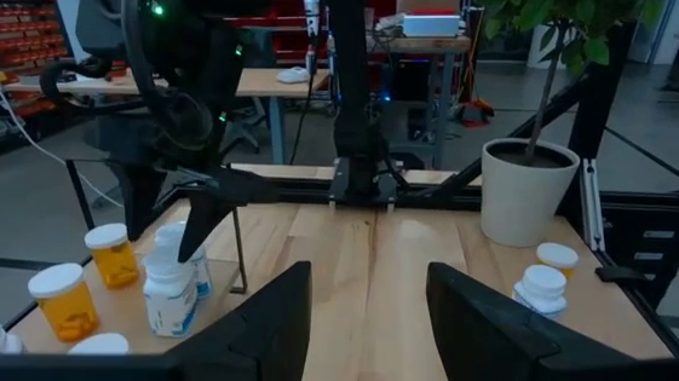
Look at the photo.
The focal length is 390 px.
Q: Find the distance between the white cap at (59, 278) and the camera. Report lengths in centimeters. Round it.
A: 37
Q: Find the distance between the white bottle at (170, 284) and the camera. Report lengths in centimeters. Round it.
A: 36
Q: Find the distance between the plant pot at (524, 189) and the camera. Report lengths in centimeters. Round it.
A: 55
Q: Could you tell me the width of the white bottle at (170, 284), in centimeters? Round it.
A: 5
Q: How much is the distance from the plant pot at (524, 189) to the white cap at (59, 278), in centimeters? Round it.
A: 57
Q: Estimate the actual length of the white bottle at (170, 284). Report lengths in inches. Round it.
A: 3
